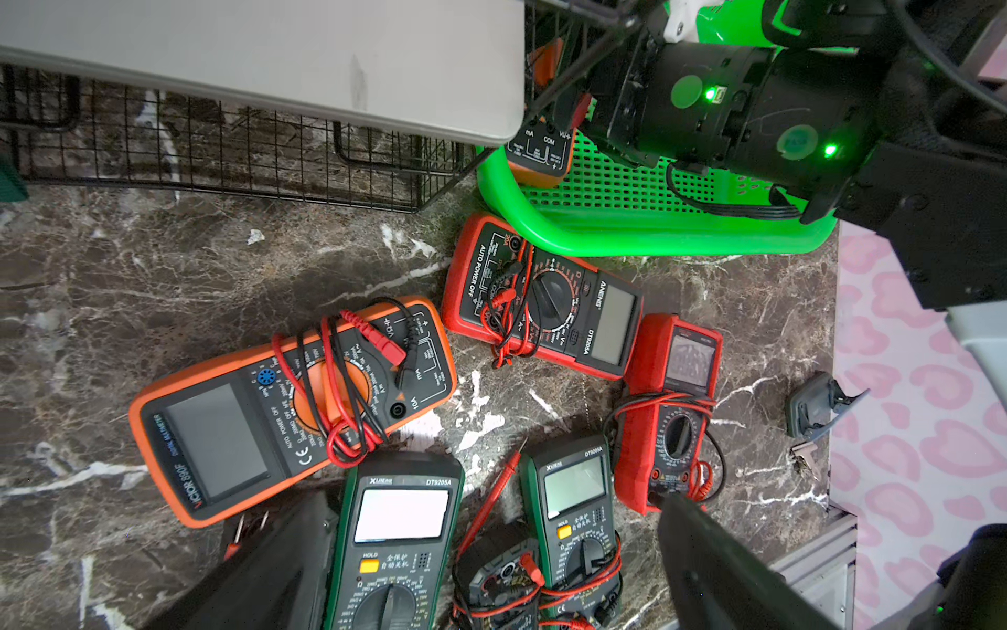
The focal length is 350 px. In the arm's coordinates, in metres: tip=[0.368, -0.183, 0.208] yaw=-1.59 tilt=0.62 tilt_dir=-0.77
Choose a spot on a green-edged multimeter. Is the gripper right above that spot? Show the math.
Green-edged multimeter: at (404, 489)
Spot straight below the gripper: (390, 391)
Error right in the image ≈ 0.011 m
Error up in the image ≈ -0.071 m
Image right, in the arm's axes = (cos(yaw), sin(yaw)) = (cos(-1.59), sin(-1.59)) = (-0.019, -1.000)
Image up, in the arm's axes = (-sin(yaw), cos(yaw)) = (1.000, -0.019)
Move = error right × image right + error up × image up = 0.011 × (-0.019, -1.000) + (-0.071) × (1.000, -0.019) = (-0.071, -0.010) m
New position = tip + move = (0.368, -0.183) + (-0.071, -0.010) = (0.297, -0.193) m
Length of the move = √((-0.071)² + (-0.010)²) = 0.072 m
Lined up (within 0.02 m)? 0.072 ≥ 0.02, so no
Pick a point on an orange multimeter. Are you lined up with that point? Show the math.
Orange multimeter: at (228, 436)
Spot straight below the gripper: (390, 391)
Error right in the image ≈ -0.088 m
Error up in the image ≈ -0.015 m
Image right, in the arm's axes = (cos(yaw), sin(yaw)) = (cos(-1.59), sin(-1.59)) = (-0.019, -1.000)
Image up, in the arm's axes = (-sin(yaw), cos(yaw)) = (1.000, -0.019)
Move = error right × image right + error up × image up = -0.088 × (-0.019, -1.000) + (-0.015) × (1.000, -0.019) = (-0.013, 0.088) m
New position = tip + move = (0.368, -0.183) + (-0.013, 0.088) = (0.355, -0.095) m
Length of the move = √((-0.013)² + 0.088²) = 0.089 m
Lined up (within 0.02 m)? 0.089 ≥ 0.02, so no
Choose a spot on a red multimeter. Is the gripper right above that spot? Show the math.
Red multimeter: at (529, 300)
Spot straight below the gripper: (390, 391)
Error right in the image ≈ 0.106 m
Error up in the image ≈ 0.055 m
Image right, in the arm's axes = (cos(yaw), sin(yaw)) = (cos(-1.59), sin(-1.59)) = (-0.019, -1.000)
Image up, in the arm's axes = (-sin(yaw), cos(yaw)) = (1.000, -0.019)
Move = error right × image right + error up × image up = 0.106 × (-0.019, -1.000) + 0.055 × (1.000, -0.019) = (0.053, -0.107) m
New position = tip + move = (0.368, -0.183) + (0.053, -0.107) = (0.421, -0.290) m
Length of the move = √(0.053² + (-0.107)²) = 0.119 m
Lined up (within 0.02 m)? 0.119 ≥ 0.02, so no
